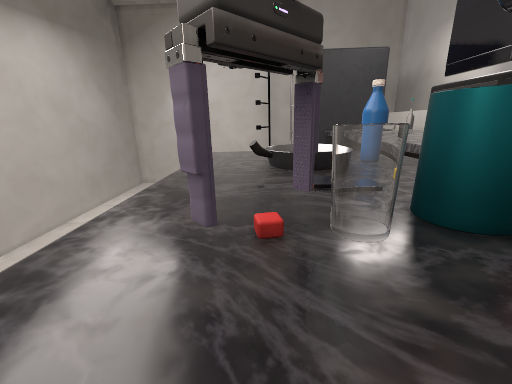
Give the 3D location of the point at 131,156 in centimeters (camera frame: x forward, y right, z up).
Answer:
(412.2, -212.2, 60.5)

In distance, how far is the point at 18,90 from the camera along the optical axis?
2.222 meters

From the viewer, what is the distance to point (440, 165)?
25.5 cm

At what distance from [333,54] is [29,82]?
319.8 centimetres

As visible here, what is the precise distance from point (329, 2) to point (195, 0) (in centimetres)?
459.1

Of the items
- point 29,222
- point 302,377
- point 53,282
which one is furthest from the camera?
point 29,222

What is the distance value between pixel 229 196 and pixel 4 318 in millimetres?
277

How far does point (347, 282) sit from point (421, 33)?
14.674 ft

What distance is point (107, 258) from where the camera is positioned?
0.722ft

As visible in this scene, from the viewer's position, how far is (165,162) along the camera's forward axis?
4395 millimetres

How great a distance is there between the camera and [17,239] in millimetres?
2185

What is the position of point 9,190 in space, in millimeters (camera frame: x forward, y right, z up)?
(2125, -2166, 13)

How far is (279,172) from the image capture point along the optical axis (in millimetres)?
568

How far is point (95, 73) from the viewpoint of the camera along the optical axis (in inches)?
128.50

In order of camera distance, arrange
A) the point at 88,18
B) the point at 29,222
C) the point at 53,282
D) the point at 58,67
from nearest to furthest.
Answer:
1. the point at 53,282
2. the point at 29,222
3. the point at 58,67
4. the point at 88,18

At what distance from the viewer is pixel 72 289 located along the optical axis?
17.9 cm

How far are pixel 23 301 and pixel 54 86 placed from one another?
3.391 meters

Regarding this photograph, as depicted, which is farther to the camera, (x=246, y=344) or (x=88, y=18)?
(x=88, y=18)

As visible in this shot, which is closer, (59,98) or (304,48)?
(304,48)

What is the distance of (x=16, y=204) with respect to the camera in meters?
2.183

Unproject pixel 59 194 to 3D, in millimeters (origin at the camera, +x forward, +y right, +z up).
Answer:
(2646, -2151, -27)

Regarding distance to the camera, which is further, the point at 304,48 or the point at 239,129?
the point at 239,129

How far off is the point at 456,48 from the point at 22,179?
13.309ft
